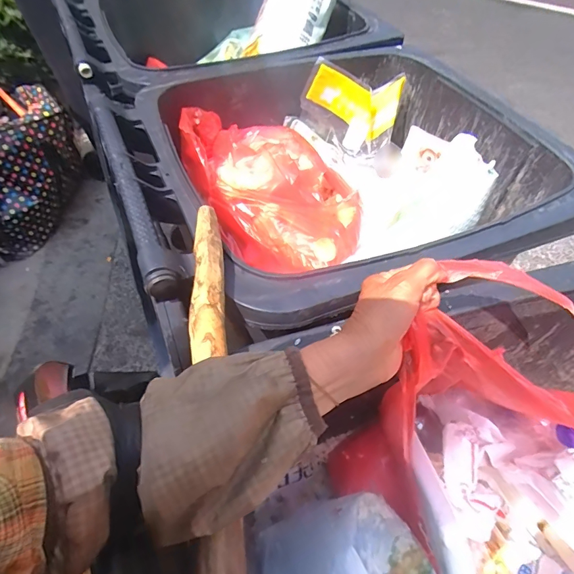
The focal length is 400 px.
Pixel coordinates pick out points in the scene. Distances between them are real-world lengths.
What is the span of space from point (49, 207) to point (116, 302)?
445 mm

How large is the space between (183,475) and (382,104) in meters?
0.796

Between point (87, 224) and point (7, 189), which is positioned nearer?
point (7, 189)

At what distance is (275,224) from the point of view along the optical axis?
691mm

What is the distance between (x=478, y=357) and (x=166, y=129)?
54.2 cm

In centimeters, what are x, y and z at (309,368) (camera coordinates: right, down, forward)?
(1.6, 5.9, 29.2)

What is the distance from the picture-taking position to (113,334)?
150.4cm

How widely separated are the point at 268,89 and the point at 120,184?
1.353 ft

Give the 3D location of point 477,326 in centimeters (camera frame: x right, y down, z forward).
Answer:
(23.3, 4.9, 49.2)

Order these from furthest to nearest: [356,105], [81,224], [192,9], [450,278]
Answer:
[81,224] → [192,9] → [356,105] → [450,278]

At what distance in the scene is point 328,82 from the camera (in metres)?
0.795

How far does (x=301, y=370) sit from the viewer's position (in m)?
0.289

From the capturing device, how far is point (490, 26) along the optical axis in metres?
1.923

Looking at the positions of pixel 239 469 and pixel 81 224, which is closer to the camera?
pixel 239 469

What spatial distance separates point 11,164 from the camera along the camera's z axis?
1376mm

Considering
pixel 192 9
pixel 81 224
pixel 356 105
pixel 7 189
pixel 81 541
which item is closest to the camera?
pixel 81 541

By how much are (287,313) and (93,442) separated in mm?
228

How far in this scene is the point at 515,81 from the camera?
2107 millimetres

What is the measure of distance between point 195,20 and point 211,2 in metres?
0.071

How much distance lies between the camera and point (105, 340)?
1491 mm

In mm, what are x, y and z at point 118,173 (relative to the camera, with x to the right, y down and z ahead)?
(-220, -148, 524)

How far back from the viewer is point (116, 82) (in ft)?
2.504
